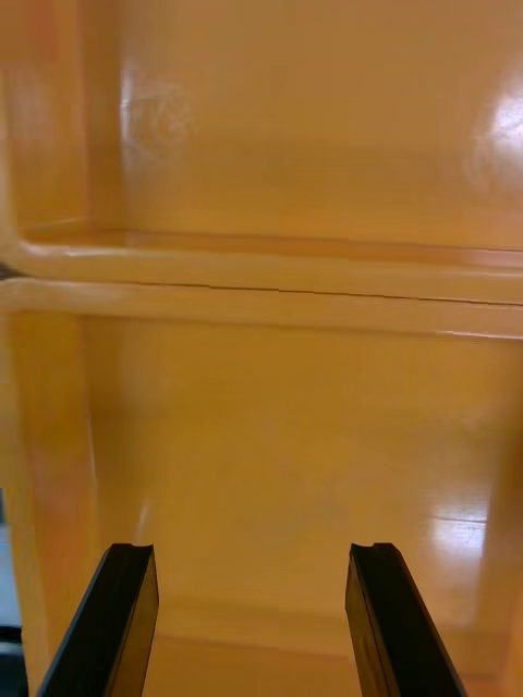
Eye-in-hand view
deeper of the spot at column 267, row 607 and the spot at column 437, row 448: The spot at column 267, row 607.
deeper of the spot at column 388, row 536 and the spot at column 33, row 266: The spot at column 388, row 536.
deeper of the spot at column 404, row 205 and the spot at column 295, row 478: The spot at column 295, row 478.
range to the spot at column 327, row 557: 30 centimeters.
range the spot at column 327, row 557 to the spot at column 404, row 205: 24 centimeters.
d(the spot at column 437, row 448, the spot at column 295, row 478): 9 centimeters.
